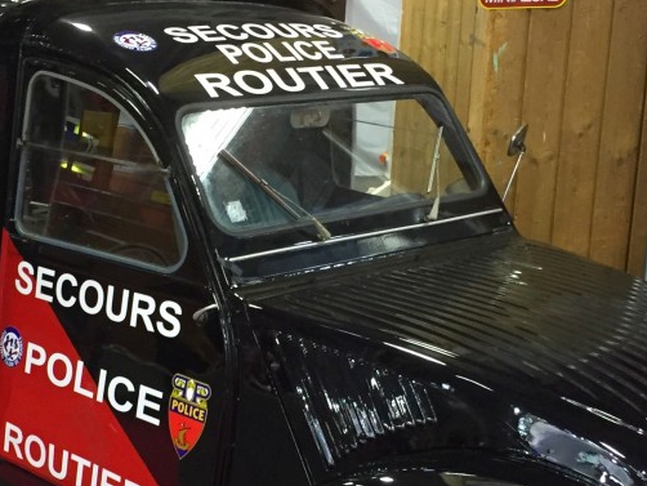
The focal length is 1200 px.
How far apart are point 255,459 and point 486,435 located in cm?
60

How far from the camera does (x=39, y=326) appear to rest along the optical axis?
3.32m

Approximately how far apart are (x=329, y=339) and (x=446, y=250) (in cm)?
75

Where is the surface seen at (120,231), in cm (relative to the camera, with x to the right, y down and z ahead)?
(-54, -3, 321)

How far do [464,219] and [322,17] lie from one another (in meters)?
0.87

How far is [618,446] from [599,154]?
233 centimetres

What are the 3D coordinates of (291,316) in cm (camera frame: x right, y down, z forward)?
(-8, 18, 286)

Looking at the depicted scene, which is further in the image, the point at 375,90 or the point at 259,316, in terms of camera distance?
the point at 375,90

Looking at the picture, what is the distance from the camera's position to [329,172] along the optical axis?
11.4 ft

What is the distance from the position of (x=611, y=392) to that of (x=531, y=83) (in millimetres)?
2047

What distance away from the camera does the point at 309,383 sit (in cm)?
281

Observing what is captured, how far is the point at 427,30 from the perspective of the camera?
16.0ft

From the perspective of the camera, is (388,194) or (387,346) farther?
(388,194)

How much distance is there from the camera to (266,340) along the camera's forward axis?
2.86m

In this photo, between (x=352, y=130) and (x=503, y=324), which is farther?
(x=352, y=130)

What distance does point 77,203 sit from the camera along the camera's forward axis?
3.30m

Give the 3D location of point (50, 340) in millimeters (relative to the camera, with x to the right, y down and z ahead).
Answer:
(-760, 272, 3300)

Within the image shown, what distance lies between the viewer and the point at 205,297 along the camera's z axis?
9.63 ft

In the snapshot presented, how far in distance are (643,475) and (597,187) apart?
7.77ft

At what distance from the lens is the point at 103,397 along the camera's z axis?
316cm

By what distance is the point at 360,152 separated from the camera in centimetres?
363
